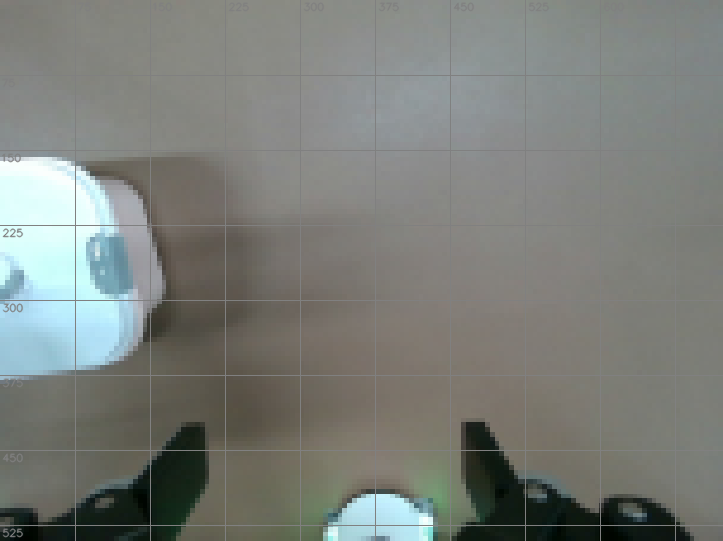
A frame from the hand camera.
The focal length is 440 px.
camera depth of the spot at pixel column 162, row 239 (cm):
61.2
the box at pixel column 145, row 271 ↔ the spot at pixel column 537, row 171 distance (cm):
53.6
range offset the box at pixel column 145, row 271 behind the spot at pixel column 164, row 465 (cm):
43.1
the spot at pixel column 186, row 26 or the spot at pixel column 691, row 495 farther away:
spot at pixel column 691, row 495
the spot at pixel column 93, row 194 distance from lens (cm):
45.5
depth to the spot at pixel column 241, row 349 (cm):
65.8
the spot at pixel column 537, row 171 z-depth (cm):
60.0
